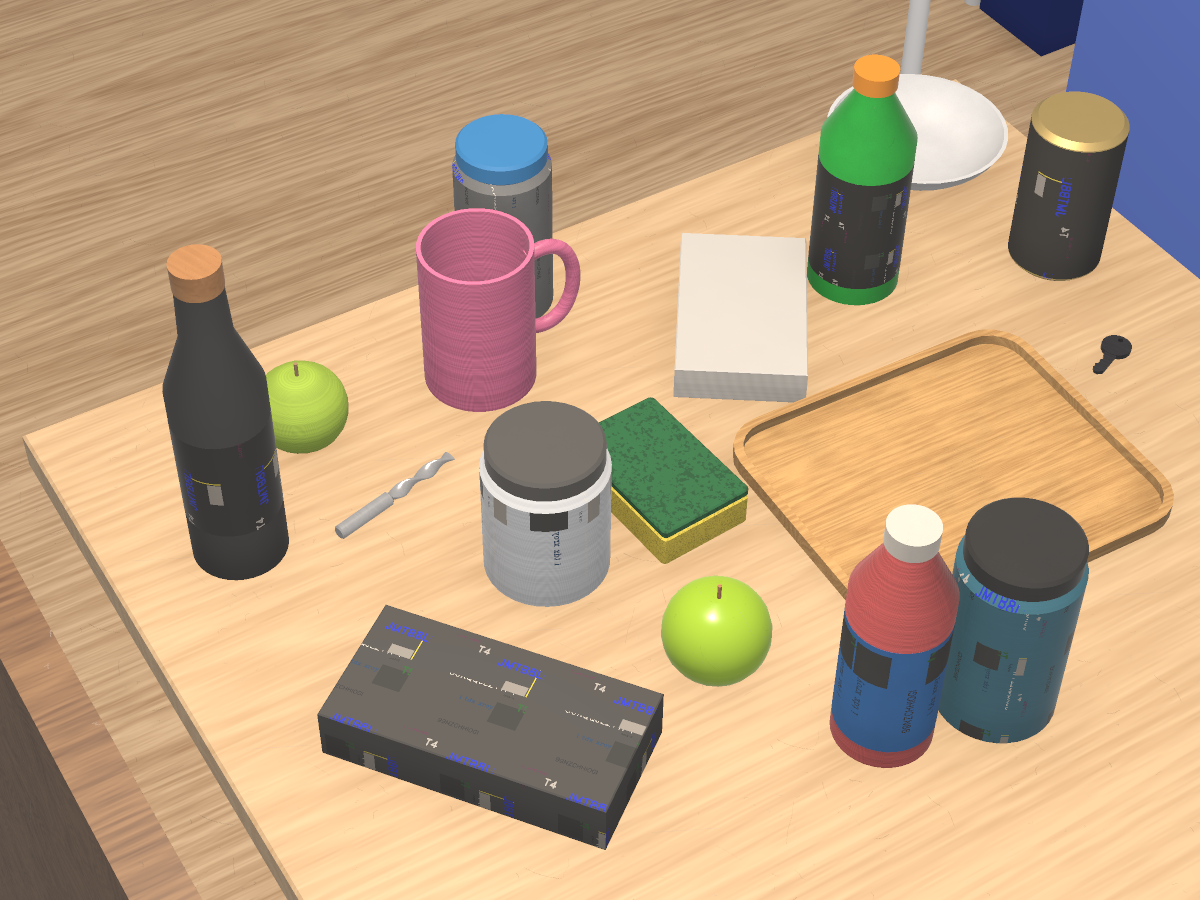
- 0.7 m: is the box near (493, 725) farther than that from the camera? Return a boolean.
- true
- 1.1 m: is the spot at (212, 870) farther than that from the camera? Return a boolean.
- true
- 3 m: is the key near (1112, 352) farther than that from the camera? Return a boolean.
- false
- 0.6 m: is the mug near (488, 315) farther than that from the camera? Return a boolean.
- true
- 0.7 m: is the spot at (618, 692) farther than that from the camera? Return a boolean.
- true
- 2 m: is the spot at (478, 753) farther than that from the camera? Return a boolean.
- false
- What distance separates the spot at (993, 444) from the camera?
- about 1.4 m
- How far does the spot at (1120, 706) lie from the point of view of this shot?
- about 1.3 m
